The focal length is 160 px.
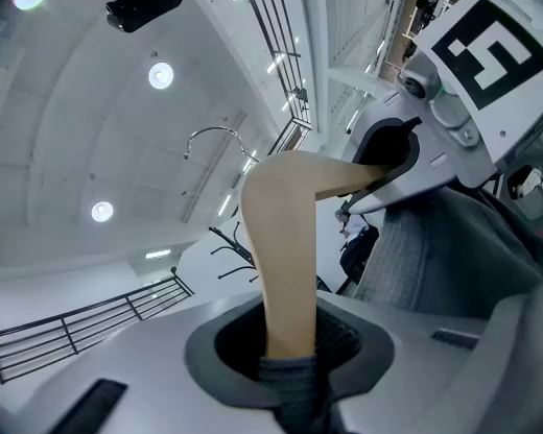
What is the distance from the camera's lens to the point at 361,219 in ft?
7.26

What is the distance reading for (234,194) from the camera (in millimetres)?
7798

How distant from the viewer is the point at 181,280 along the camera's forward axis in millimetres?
3960

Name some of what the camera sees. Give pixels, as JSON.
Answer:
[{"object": "dark coat rack", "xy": [233, 248]}]

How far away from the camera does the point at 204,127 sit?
477.4cm

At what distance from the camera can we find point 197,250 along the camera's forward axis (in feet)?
12.11

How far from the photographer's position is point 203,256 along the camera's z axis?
11.939 ft
